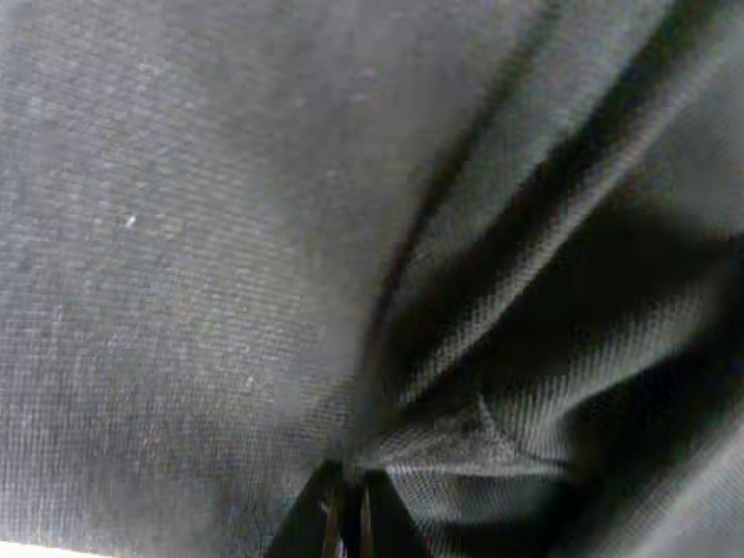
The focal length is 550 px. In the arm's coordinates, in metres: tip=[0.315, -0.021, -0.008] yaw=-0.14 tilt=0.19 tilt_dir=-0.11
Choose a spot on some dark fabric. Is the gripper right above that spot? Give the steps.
Dark fabric: at (456, 242)
Spot straight below the gripper: (340, 458)
Error right in the image ≈ 0.022 m
Error up in the image ≈ 0.040 m
Image right, in the arm's axes = (cos(yaw), sin(yaw)) = (cos(-0.14), sin(-0.14)) = (0.990, -0.140)
Image up, in the arm's axes = (-sin(yaw), cos(yaw)) = (0.140, 0.990)
Move = error right × image right + error up × image up = 0.022 × (0.990, -0.140) + 0.040 × (0.140, 0.990) = (0.027, 0.037) m
Target = tip + move = (0.315, -0.021) + (0.027, 0.037) = (0.342, 0.016) m
Distance to move = √(0.027² + 0.037²) = 0.046 m
Lined up (within 0.02 m)? 0.046 ≥ 0.02, so no
